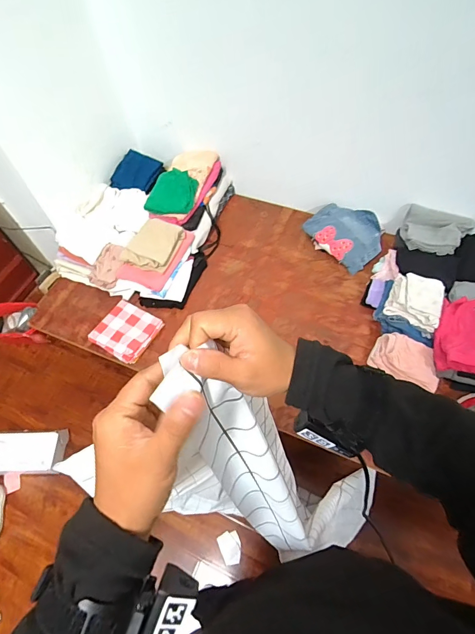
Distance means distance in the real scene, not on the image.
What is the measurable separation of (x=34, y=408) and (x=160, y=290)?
75.2cm

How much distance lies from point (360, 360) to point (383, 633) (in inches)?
37.01

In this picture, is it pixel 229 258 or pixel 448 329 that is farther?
pixel 229 258

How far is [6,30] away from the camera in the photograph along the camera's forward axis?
1.061 metres

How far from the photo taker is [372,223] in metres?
1.355

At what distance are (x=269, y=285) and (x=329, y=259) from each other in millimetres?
279

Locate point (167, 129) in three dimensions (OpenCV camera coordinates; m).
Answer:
(-0.309, -0.831, 1.594)

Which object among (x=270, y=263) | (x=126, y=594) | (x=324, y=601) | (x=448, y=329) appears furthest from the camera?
(x=270, y=263)

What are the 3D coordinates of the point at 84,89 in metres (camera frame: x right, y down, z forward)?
(-0.567, -0.845, 1.333)

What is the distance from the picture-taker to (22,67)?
113.6 centimetres

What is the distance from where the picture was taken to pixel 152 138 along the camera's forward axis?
1.592 metres

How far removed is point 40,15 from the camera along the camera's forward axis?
113.4cm

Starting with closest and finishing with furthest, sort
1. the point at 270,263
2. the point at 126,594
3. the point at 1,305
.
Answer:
the point at 126,594
the point at 270,263
the point at 1,305

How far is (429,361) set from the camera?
1.081 m

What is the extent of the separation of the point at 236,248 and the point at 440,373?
2.765 feet

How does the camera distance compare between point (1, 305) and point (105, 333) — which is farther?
point (1, 305)

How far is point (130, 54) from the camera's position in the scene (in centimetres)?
138.4

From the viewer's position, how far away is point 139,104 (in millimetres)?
1498

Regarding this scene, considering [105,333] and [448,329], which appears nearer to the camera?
[448,329]

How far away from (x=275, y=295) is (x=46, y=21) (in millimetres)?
1159

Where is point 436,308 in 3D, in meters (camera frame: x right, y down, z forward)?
(0.614, -0.027, 1.105)

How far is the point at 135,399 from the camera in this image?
26.5cm

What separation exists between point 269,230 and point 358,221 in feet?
1.132
